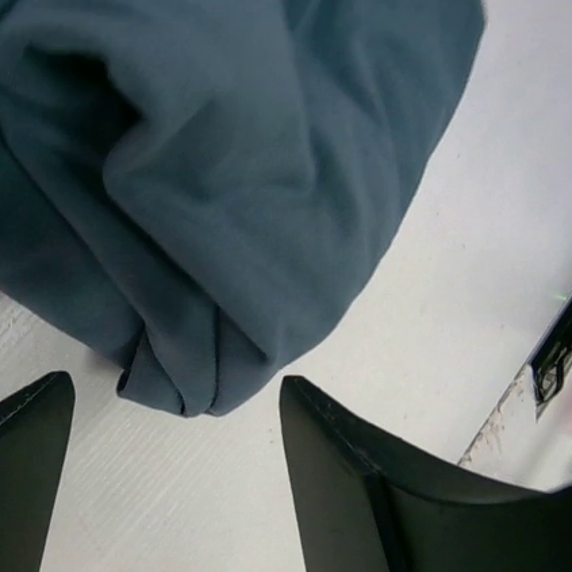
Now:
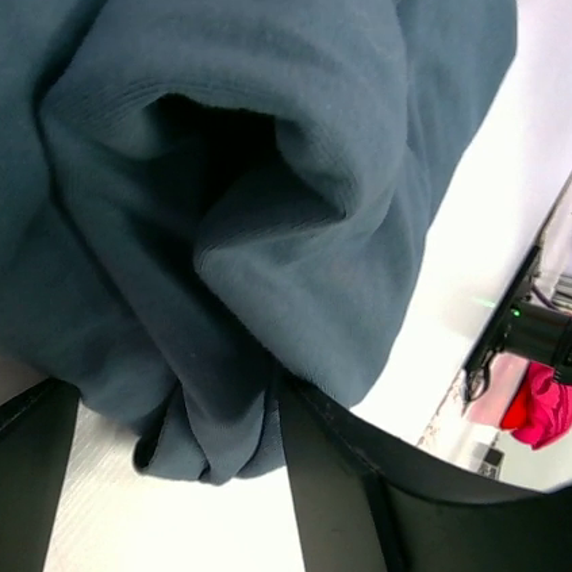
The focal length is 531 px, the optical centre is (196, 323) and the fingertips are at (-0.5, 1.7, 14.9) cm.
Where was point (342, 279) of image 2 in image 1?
[276, 220]
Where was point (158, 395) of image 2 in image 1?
[128, 328]
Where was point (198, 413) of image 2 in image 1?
[154, 338]
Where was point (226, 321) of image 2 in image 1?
[151, 245]
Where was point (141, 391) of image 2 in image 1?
[112, 322]
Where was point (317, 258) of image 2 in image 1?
[243, 200]
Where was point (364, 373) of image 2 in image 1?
[319, 314]
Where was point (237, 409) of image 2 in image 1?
[186, 334]
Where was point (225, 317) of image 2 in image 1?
[148, 240]
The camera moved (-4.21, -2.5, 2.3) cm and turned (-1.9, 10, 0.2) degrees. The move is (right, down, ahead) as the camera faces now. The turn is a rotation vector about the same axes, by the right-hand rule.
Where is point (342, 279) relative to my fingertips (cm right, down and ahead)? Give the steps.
Same point in image 1: (276, 220)
Lens distortion: small
With the camera's turn undone = (276, 220) rotated by (1.9, -10, -0.2) degrees = (183, 203)
Parallax in x = 183 - 342 = -159 px
Pixels from centre = 183 - 196 = -13 px
Depth = (focal length * move right - pixels from centre * move ahead) / parallax = (531 * (-4.21) - (-13) * 2.3) / (-159) = (-2235.51 - (-29.9)) / (-159) = -2205.61 / (-159) = 13.9 cm
Right of the camera = (x - centre x) * depth / focal length = (342 - 196) * 13.9 / 531 = 3.8 cm
Down from the camera = (y - centre y) * depth / focal length = (279 - 323) * 13.9 / 531 = -1.2 cm
From the fingertips = (right, down, depth) - fingertips = (3.8, -1.2, 13.9) - (-0.5, 1.7, 14.9) = (4.3, -2.9, -1.0) cm
Between the fingers? no
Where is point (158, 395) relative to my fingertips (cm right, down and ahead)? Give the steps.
Same point in image 1: (128, 328)
Lens distortion: small
With the camera's turn undone = (128, 328) rotated by (1.9, -10, -0.2) degrees = (31, 311)
Parallax in x = 31 - 158 = -127 px
Pixels from centre = 31 - 196 = -165 px
Depth = (focal length * move right - pixels from centre * move ahead) / parallax = (531 * (-4.21) - (-165) * 2.3) / (-127) = (-2235.51 - (-379.5)) / (-127) = -1856.01 / (-127) = 14.6 cm
Right of the camera = (x - centre x) * depth / focal length = (158 - 196) * 14.6 / 531 = -1.0 cm
Down from the camera = (y - centre y) * depth / focal length = (395 - 323) * 14.6 / 531 = 2.0 cm
From the fingertips = (right, down, depth) - fingertips = (-1.0, 2.0, 14.6) - (-0.5, 1.7, 14.9) = (-0.5, 0.3, -0.3) cm
Between the fingers? yes
